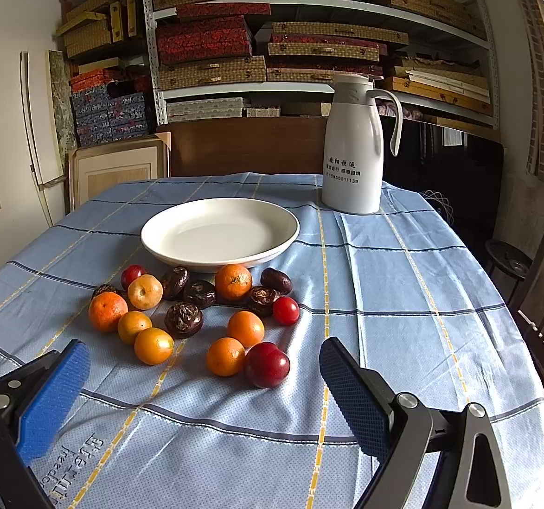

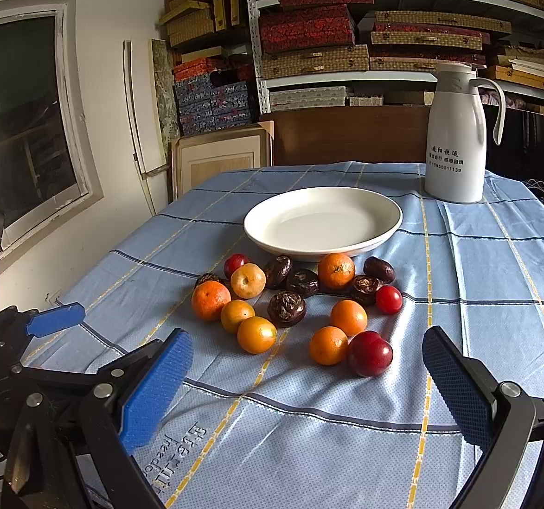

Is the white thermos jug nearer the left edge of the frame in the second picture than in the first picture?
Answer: no
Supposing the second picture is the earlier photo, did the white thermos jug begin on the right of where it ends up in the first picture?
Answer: yes
